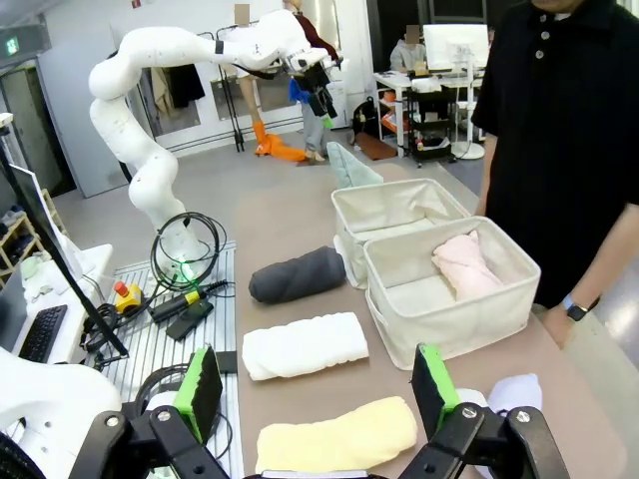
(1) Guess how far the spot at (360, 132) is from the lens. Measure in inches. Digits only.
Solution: 154
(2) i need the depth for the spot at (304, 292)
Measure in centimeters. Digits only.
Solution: 77
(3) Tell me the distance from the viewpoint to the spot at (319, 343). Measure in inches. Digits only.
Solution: 24
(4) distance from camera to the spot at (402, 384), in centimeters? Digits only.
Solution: 58
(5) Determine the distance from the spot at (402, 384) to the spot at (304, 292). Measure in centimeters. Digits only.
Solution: 29
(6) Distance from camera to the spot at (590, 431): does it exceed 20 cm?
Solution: yes
